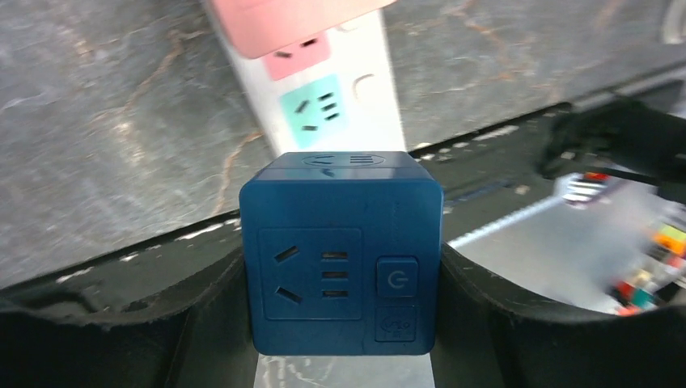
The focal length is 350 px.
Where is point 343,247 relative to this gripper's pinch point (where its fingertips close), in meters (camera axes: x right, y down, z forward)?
(0.000, -0.003, -0.047)

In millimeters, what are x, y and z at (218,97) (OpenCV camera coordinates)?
(-73, -55, 195)

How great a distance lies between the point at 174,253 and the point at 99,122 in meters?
0.095

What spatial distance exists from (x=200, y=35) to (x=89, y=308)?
7.45 inches

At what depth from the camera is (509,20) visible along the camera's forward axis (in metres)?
0.252

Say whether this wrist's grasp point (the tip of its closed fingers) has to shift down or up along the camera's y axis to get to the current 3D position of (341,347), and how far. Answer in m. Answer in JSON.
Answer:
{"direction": "down", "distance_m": 0.030}

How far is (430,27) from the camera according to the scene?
0.228 meters

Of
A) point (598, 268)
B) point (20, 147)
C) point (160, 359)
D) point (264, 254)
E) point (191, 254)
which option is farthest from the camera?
point (598, 268)

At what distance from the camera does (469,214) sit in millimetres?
352

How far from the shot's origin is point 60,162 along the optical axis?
0.586 feet

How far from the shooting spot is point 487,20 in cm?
24.4

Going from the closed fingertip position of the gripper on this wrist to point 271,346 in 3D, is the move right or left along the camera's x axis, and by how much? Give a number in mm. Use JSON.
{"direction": "left", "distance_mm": 22}

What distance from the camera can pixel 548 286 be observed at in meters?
0.545

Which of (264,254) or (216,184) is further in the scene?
(216,184)

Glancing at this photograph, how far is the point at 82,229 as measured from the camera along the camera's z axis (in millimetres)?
201

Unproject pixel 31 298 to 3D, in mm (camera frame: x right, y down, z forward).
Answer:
(-192, 63, 209)

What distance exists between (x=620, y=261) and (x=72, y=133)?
79.9 cm

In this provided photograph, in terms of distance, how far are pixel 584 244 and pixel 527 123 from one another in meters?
0.307

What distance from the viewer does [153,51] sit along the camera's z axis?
17.1 centimetres

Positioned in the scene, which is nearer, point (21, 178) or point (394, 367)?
point (21, 178)

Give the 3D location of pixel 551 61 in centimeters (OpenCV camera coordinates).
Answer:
(17.1, -11.3, 29.2)

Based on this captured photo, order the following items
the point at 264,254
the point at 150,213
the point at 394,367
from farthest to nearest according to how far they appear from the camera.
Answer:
the point at 394,367 > the point at 150,213 > the point at 264,254

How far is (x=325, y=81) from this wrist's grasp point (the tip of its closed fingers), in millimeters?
87

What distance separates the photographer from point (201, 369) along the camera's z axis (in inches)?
3.00

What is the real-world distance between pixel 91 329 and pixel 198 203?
0.626ft

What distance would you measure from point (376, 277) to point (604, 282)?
0.744m

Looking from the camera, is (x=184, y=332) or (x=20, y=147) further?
(x=20, y=147)
